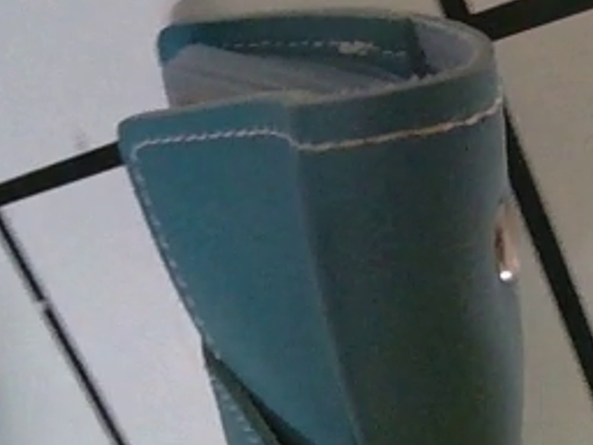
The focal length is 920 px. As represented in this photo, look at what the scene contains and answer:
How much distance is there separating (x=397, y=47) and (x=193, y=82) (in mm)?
31

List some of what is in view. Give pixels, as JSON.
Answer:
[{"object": "wallet", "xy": [360, 237]}]

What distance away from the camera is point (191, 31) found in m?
0.132

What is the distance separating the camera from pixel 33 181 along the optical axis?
16.5cm

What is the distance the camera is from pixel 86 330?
17.5cm

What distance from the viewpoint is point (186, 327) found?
16.1cm

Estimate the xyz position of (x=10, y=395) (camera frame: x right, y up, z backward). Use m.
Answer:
(-0.057, -0.035, -0.197)

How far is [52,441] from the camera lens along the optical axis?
0.197 meters

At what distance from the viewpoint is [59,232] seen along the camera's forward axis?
0.168 m

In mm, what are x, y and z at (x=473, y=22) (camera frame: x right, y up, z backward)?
(22, 25, -111)

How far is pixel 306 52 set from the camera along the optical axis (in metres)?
0.119

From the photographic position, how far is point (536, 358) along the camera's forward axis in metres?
0.127
